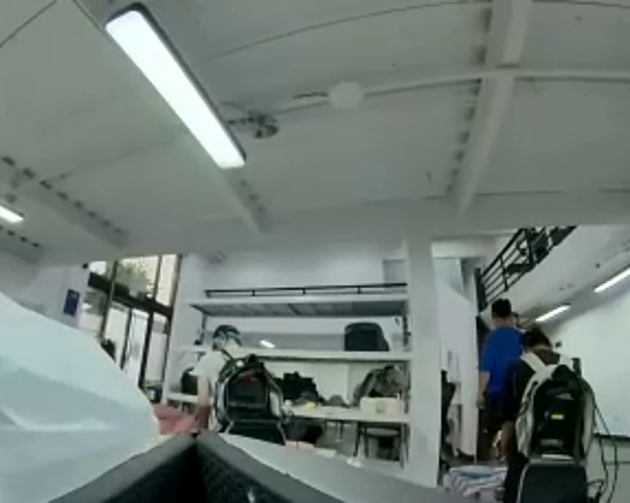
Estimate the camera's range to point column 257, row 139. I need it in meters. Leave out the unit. 2.417
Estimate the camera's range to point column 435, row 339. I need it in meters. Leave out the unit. 2.620
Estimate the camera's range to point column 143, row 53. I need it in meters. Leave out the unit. 1.229
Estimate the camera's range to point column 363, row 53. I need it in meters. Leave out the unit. 1.806
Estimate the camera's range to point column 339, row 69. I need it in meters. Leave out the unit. 1.896
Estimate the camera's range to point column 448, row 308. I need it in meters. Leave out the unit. 5.005
